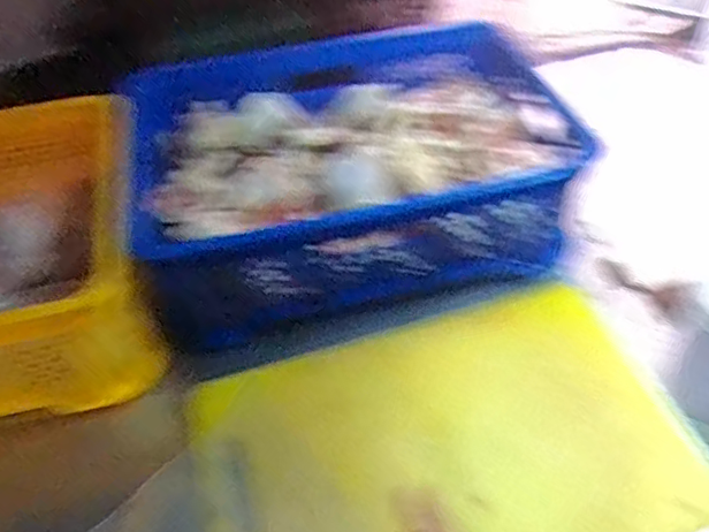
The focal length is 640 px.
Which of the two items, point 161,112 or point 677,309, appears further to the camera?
point 677,309

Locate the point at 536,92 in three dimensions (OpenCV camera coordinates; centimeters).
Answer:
(24.5, -23.3, 86.9)

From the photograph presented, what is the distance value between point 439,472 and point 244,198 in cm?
37.1

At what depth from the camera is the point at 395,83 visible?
0.907 m

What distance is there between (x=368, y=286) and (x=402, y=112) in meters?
0.235

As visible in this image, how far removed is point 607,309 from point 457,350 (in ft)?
4.557

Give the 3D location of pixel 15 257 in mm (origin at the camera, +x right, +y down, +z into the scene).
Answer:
(-430, -11, 828)

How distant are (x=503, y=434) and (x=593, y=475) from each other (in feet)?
0.307

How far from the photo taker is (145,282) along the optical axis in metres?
0.632

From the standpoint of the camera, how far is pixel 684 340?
185.8cm

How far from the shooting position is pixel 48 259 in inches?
34.14

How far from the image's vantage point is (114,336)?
0.665 m

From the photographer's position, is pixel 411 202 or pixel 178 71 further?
pixel 178 71

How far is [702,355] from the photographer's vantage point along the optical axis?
181.8 centimetres

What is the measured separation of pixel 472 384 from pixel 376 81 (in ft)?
1.469

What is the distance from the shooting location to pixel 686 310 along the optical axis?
1.866 metres

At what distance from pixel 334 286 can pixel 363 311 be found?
0.056 meters

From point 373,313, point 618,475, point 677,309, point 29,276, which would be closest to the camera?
point 618,475

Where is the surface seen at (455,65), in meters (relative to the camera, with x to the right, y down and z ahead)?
(0.139, -0.277, 0.898)

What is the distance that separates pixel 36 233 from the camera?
81.8 centimetres

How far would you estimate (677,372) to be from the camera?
1.854 meters

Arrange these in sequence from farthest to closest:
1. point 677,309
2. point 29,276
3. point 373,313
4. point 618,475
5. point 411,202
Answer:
point 677,309 → point 29,276 → point 373,313 → point 411,202 → point 618,475

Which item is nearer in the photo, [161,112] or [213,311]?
[213,311]
